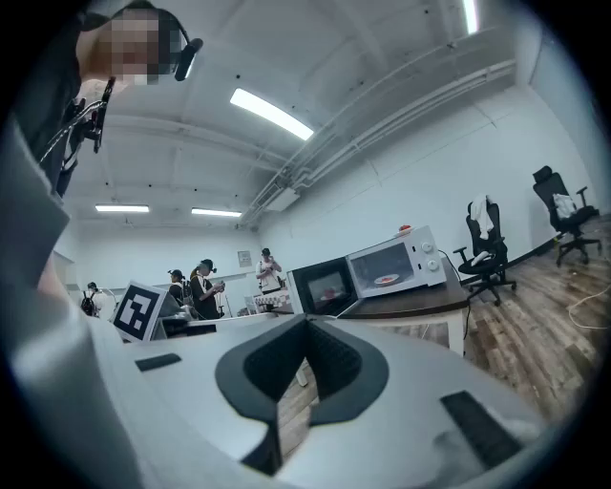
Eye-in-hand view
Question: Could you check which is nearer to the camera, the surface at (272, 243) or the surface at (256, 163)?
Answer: the surface at (256, 163)

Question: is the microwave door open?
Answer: Yes, it's open.

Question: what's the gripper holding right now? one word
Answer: Nothing

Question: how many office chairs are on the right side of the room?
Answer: There are two office chairs.

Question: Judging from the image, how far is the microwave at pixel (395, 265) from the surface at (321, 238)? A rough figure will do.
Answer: roughly 2.5 meters

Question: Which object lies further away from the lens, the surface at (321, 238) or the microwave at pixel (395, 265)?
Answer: the surface at (321, 238)

